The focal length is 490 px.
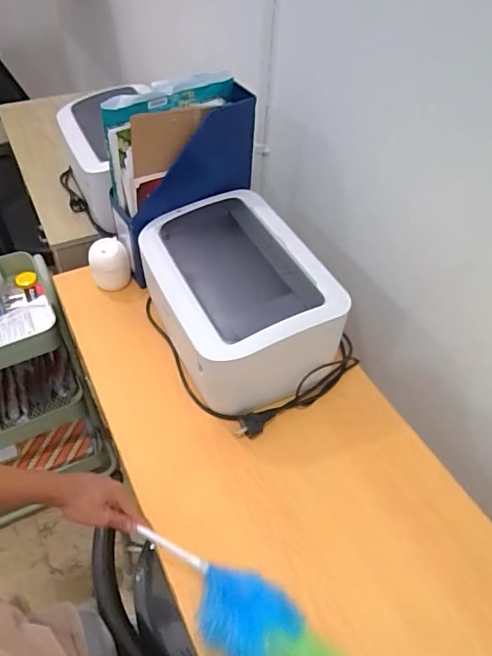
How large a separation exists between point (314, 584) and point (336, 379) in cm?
32.4

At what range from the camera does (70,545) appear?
4.172ft

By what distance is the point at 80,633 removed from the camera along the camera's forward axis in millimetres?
540

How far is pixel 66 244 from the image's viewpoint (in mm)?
1054

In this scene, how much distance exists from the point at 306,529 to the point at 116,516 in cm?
26.2

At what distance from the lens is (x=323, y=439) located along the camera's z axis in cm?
76.9

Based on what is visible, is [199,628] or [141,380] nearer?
[199,628]

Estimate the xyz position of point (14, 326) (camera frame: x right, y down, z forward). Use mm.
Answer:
(-491, -3, 1009)

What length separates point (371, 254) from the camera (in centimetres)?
104.7

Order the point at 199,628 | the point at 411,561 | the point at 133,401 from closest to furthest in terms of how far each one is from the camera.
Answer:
1. the point at 199,628
2. the point at 411,561
3. the point at 133,401

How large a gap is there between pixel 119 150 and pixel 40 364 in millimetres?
563

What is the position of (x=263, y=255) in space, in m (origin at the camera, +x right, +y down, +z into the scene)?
(0.026, -0.114, 0.779)

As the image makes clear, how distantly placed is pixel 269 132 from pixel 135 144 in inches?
15.55

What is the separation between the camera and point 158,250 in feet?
2.691

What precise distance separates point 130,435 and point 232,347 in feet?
0.758

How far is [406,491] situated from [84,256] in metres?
0.788

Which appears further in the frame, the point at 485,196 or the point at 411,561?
the point at 485,196

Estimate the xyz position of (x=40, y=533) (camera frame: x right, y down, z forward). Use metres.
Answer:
(-0.559, 0.556, 1.281)

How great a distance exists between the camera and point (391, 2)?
80.3 cm

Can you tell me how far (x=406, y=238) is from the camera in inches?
39.54

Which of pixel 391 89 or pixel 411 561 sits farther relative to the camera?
pixel 391 89

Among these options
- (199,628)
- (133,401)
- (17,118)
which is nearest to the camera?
(199,628)

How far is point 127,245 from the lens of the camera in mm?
961
